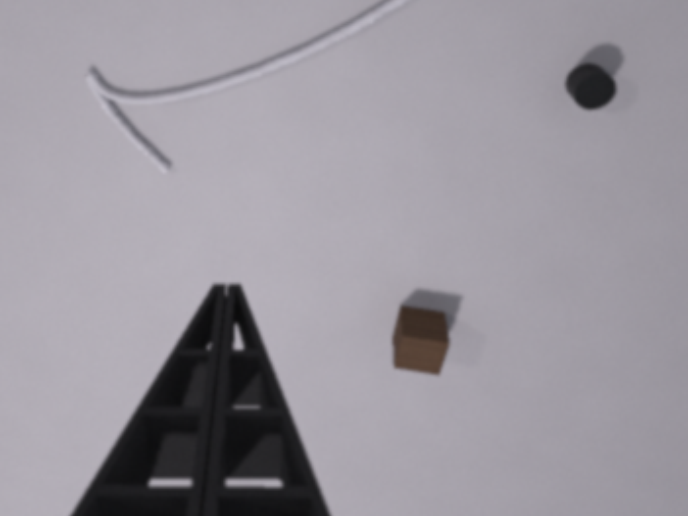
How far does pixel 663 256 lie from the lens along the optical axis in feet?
1.528

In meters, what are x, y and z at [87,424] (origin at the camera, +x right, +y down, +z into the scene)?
(-0.286, 0.184, 0.628)

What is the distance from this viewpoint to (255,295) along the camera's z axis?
1.659ft

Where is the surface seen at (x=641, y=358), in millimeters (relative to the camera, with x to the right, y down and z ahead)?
(238, 79, 527)

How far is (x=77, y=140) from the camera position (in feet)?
1.377

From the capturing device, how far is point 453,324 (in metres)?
0.515

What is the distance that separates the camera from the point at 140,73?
387mm

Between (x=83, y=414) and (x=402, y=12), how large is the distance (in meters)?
0.526

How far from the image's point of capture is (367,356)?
54.2cm

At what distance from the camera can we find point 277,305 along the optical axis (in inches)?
20.13

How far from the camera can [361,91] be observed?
0.393m

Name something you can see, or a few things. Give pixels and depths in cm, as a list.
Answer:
- block (420, 340): 47.7 cm
- cap (590, 87): 36.9 cm
